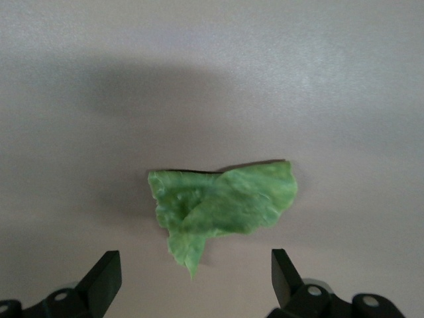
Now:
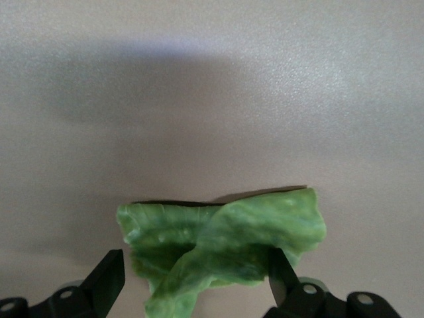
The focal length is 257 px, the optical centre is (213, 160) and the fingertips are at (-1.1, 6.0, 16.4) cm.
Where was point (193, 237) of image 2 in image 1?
[202, 196]
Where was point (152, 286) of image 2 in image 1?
[172, 232]
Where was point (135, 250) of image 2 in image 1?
[160, 204]
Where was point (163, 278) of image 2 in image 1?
[179, 227]
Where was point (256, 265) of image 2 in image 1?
[249, 219]
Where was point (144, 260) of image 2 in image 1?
[166, 212]
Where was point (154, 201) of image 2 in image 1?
[174, 169]
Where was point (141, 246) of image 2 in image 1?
[165, 202]
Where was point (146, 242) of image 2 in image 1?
[168, 199]
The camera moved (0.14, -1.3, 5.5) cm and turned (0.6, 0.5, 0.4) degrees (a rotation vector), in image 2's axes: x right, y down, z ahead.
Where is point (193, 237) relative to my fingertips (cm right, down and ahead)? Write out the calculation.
Same point in image 1: (202, 196)
Lens distortion: small
With the camera's turn undone = (202, 196) rotated by (-0.6, -0.5, -0.4) degrees = (200, 199)
Parallax in y = 199 − 237 = -38 px
Pixels from centre = 199 − 160 = 39 px
Depth = (focal length × move down − pixels from centre × move ahead) ÷ parallax = (257 × (-1.3) − 39 × 5.5) ÷ (-38) = (-334.1 − 214.5) ÷ (-38) = -548.6 ÷ (-38) = 14.4 cm
Right of the camera = (x − centre x) × depth ÷ focal length = (193 − 213) × 14.4 ÷ 257 = -1.1 cm
Down from the camera = (y − centre y) × depth ÷ focal length = (237 − 160) × 14.4 ÷ 257 = 4.3 cm
From the fingertips = (right, down, depth) − fingertips = (-1.1, 4.3, 14.4) − (-1.1, 6.0, 16.4) = (0.0, -1.7, -2.0) cm
Between the fingers? no
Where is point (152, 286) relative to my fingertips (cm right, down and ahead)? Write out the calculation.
Same point in image 1: (172, 232)
Lens distortion: small
With the camera's turn undone = (172, 232) rotated by (-0.6, -0.5, -0.4) degrees = (170, 235)
Parallax in y = 235 − 286 = -51 px
Pixels from centre = 235 − 160 = 75 px
Depth = (focal length × move down − pixels from centre × move ahead) ÷ parallax = (257 × (-1.3) − 75 × 5.5) ÷ (-51) = (-334.1 − 412.5) ÷ (-51) = -746.6 ÷ (-51) = 14.6 cm
Right of the camera = (x − centre x) × depth ÷ focal length = (152 − 213) × 14.6 ÷ 257 = -3.5 cm
Down from the camera = (y − centre y) × depth ÷ focal length = (286 − 160) × 14.6 ÷ 257 = 7.2 cm
From the fingertips = (right, down, depth) − fingertips = (-3.5, 7.2, 14.6) − (-1.1, 6.0, 16.4) = (-2.4, 1.2, -1.8) cm
Between the fingers? maybe
